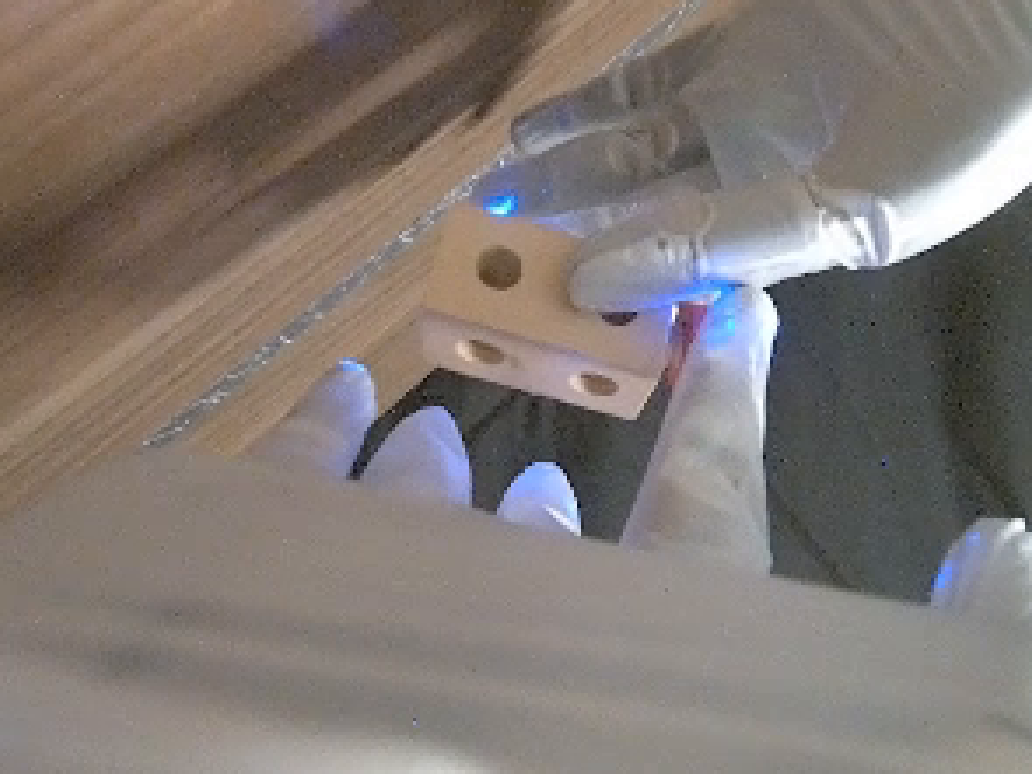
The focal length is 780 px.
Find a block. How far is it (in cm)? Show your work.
Position in the image: (533, 313)
Opposite edges: (529, 395), (573, 240)
Span in the image = √((573 - 529)² + (395 - 240)²) = 161 px
Physical span ≈ 3.9 cm
Distance from the camera = focal length × physical span / span in the image = 780 × 3.9 / 161 = 18.9 cm
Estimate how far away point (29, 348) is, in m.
0.21
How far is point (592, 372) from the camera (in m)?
0.19
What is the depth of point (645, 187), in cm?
25.1
